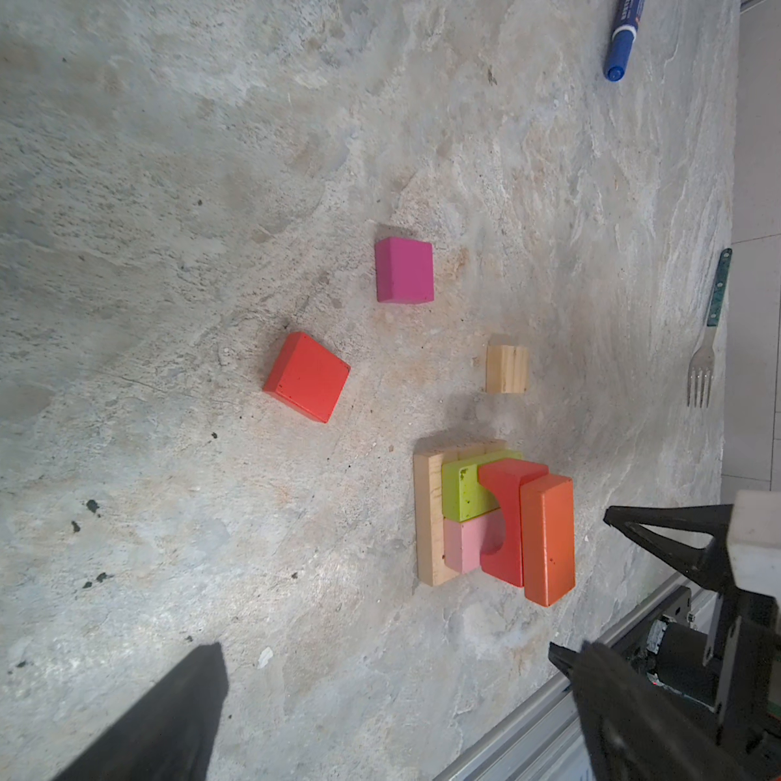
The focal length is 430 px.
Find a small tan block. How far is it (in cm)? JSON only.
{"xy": [507, 356], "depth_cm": 29.4}
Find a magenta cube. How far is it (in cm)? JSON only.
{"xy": [403, 256], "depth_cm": 23.2}
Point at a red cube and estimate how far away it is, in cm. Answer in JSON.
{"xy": [307, 378], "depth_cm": 20.1}
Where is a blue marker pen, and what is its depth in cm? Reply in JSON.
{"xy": [619, 53], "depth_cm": 36.7}
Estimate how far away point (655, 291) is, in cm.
46.7
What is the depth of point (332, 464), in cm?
23.0
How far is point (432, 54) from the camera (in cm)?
25.6
